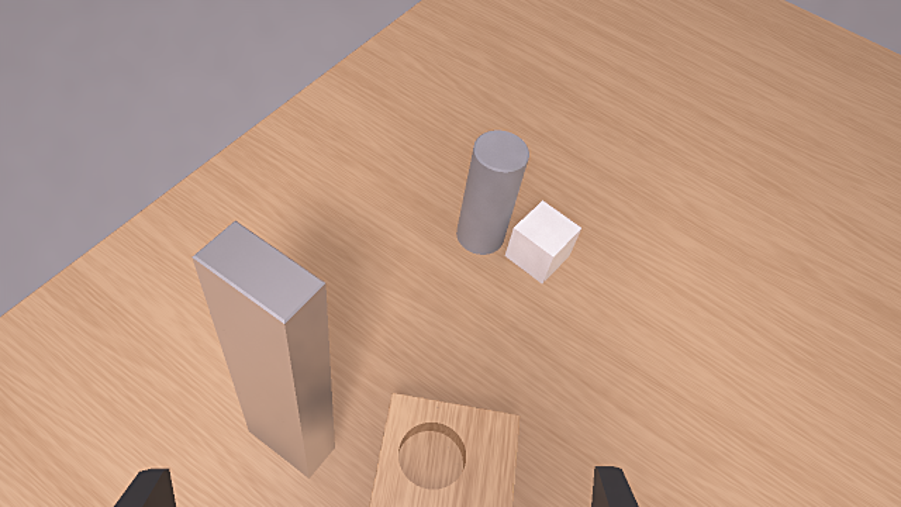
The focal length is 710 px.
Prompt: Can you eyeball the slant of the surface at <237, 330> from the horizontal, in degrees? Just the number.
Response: 90

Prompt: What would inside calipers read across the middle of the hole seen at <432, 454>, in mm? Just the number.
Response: 33

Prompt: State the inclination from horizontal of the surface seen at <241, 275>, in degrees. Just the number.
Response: 0

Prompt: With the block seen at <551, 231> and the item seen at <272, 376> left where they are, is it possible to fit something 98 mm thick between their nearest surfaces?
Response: Yes.

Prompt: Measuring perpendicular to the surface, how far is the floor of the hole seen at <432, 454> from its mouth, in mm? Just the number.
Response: 12

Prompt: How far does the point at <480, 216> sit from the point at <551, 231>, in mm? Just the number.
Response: 46

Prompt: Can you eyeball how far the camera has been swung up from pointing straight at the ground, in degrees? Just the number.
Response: 35

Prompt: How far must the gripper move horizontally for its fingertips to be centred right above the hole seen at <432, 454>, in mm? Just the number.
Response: 89

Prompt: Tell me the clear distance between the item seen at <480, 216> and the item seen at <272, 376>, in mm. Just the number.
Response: 150

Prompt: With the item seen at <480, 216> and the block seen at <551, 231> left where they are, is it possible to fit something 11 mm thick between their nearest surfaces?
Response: No.

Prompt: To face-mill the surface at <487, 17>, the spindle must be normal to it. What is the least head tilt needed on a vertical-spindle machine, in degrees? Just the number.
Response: 0

